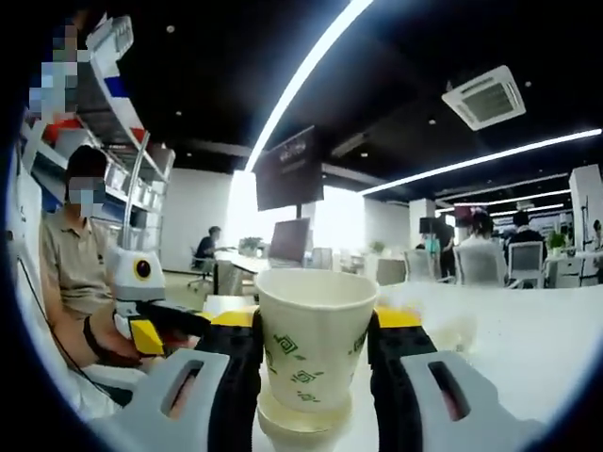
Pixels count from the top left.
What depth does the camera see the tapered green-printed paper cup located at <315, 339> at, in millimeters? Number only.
80

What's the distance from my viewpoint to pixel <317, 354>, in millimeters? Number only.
81

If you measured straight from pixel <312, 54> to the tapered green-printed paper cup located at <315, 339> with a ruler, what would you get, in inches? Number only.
81.9

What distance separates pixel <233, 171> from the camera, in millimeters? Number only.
5103

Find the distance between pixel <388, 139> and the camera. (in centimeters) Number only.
321.9

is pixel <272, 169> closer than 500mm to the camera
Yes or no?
No

